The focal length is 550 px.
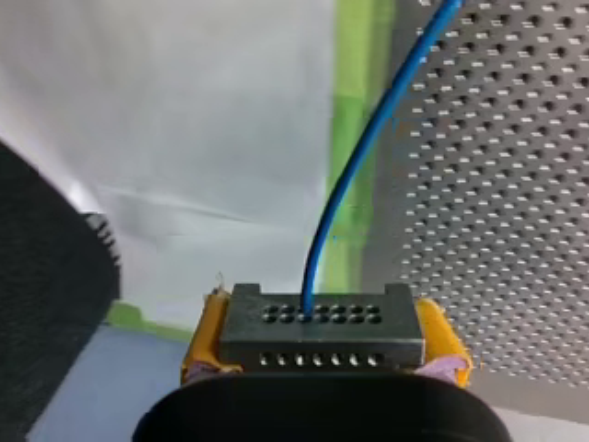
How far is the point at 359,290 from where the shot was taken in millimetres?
573

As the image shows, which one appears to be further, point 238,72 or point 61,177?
point 61,177

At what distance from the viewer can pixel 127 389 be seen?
83.8 cm

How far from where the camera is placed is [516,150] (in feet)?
1.406

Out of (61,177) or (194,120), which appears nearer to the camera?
(194,120)

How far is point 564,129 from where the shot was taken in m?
0.407

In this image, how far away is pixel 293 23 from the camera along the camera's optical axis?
0.415m

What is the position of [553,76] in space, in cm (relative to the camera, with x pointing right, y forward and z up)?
(18.2, 38.9, 10.2)

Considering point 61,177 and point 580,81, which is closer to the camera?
point 580,81

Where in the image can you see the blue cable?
(372, 129)

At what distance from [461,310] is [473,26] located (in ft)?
0.932

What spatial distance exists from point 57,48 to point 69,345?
1.040 ft

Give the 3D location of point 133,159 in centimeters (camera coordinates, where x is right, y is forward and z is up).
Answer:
(-16.3, 57.1, 6.2)

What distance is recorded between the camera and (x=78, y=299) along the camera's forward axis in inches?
24.93

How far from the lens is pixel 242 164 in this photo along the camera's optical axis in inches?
20.53

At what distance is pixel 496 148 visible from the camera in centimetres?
43.1

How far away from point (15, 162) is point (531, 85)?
0.505 meters

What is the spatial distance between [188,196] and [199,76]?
143 mm
